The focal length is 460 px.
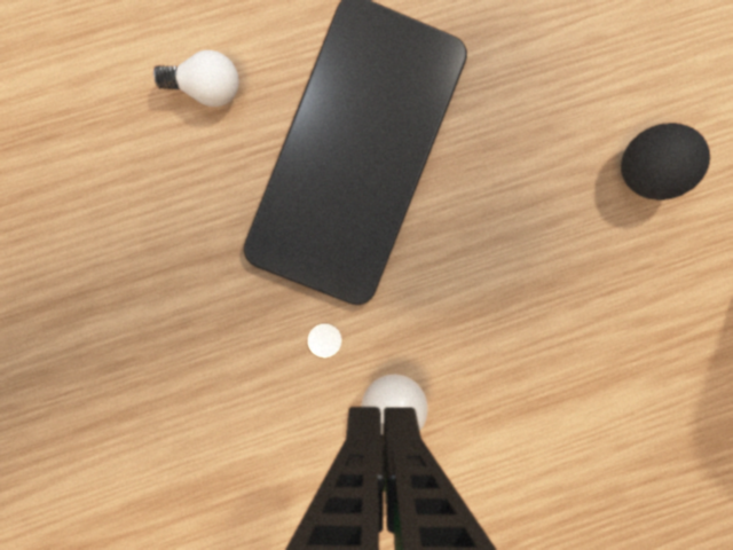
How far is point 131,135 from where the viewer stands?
0.822 ft

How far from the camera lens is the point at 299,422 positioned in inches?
10.14

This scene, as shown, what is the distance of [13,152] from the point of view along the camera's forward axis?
24.8 cm

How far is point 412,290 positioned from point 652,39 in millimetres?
197

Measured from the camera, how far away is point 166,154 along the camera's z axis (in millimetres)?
252

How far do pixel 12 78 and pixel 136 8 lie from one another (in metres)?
0.076

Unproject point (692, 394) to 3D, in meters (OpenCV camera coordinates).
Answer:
(0.188, 0.069, 0.269)

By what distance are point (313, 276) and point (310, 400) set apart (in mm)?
69

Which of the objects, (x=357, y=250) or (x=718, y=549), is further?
(x=718, y=549)

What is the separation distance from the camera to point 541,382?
0.866 feet

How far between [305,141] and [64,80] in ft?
0.436

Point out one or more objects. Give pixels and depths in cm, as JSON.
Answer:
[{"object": "ball", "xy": [396, 395], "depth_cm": 22.9}, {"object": "bulb", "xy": [201, 78], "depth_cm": 22.7}, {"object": "phone", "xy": [355, 151], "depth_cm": 24.9}, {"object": "coin", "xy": [324, 339], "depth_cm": 25.5}]

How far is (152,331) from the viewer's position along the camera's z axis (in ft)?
0.829

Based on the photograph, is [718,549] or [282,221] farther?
[718,549]

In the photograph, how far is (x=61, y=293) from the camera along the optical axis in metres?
0.250

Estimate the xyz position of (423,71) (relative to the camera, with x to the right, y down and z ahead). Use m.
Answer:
(0.030, -0.109, 0.250)

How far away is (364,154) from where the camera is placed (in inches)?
9.79

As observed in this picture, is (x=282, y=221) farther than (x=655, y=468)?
No
